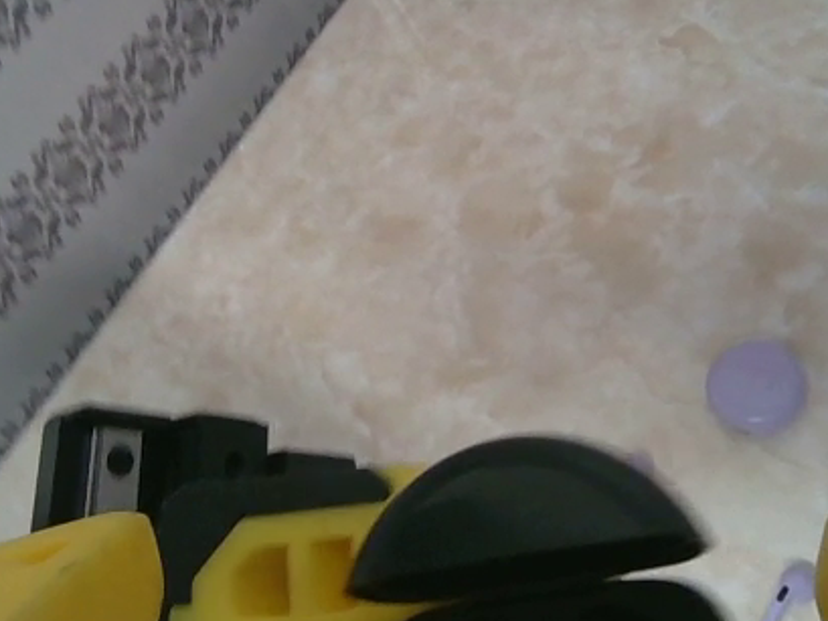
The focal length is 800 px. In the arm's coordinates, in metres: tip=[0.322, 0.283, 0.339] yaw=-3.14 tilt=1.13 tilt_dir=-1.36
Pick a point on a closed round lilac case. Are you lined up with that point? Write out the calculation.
Closed round lilac case: pixel (758, 387)
Going straight down, the gripper lands at: (501, 560)
Error right in the picture ≈ 0.021 m
Error up in the picture ≈ 0.157 m
Picture right, in the arm's axes = (cos(yaw), sin(yaw)) = (cos(-3.14), sin(-3.14)) = (-1.000, -0.002)
Picture up, in the arm's axes = (-sin(yaw), cos(yaw)) = (0.002, -1.000)
Move = error right · picture right + error up · picture up = 0.021 · (-1.000, -0.002) + 0.157 · (0.002, -1.000) = (-0.021, -0.157) m
Goal = tip + move = (0.322, 0.283) + (-0.021, -0.157) = (0.301, 0.126) m
Distance to move = √((-0.021)² + (-0.157)²) = 0.158 m
Lined up (within 0.02 m)? 0.158 ≥ 0.02, so no
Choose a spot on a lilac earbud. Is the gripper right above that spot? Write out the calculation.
Lilac earbud: pixel (792, 591)
Going straight down, the gripper lands at: (501, 560)
Error right in the picture ≈ 0.016 m
Error up in the picture ≈ 0.061 m, after correcting for the viewing angle (in raw pixels, the point is below the landing spot)
Picture right, in the arm's axes = (cos(yaw), sin(yaw)) = (cos(-3.14), sin(-3.14)) = (-1.000, -0.002)
Picture up, in the arm's axes = (-sin(yaw), cos(yaw)) = (0.002, -1.000)
Move = error right · picture right + error up · picture up = 0.016 · (-1.000, -0.002) + 0.061 · (0.002, -1.000) = (-0.016, -0.061) m
Goal = tip + move = (0.322, 0.283) + (-0.016, -0.061) = (0.306, 0.222) m
Distance to move = √((-0.016)² + (-0.061)²) = 0.063 m
Lined up (within 0.02 m)? 0.063 ≥ 0.02, so no
